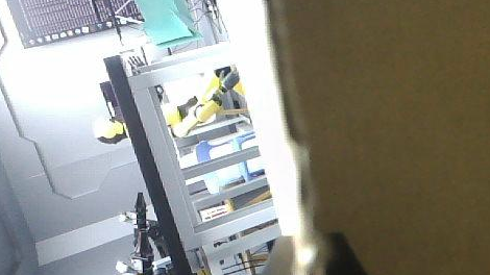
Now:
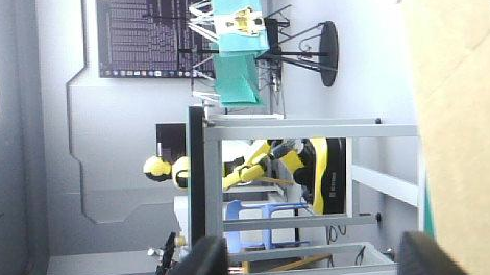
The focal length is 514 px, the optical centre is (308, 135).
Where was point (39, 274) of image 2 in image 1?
[29, 263]
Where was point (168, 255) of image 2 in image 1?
[141, 216]
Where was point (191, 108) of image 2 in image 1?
[107, 60]
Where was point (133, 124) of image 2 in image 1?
[75, 90]
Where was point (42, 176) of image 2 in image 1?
out of view
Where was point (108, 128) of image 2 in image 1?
[52, 100]
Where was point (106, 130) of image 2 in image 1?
[50, 103]
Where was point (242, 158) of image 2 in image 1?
[194, 98]
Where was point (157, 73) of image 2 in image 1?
[85, 29]
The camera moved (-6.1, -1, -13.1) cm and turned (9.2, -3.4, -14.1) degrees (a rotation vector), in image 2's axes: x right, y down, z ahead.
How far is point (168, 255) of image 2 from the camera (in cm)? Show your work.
Match in image 1: (141, 216)
Lens distortion: small
With the camera's turn undone = (141, 216) rotated by (-9.2, 3.4, 14.1) degrees = (144, 259)
Parallax in x = 144 - 168 = -24 px
Pixels from centre = 144 - 308 = -164 px
Depth = (focal length * move right - pixels from centre * move ahead) / parallax = (514 * (-6.1) - (-164) * (-13.1)) / (-24) = (-3135.4 - 2148.4) / (-24) = -5283.8 / (-24) = 220.2 cm
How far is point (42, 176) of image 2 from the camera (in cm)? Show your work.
Match in image 1: out of view, so can't triangulate
Estimated depth: about 497.2 cm
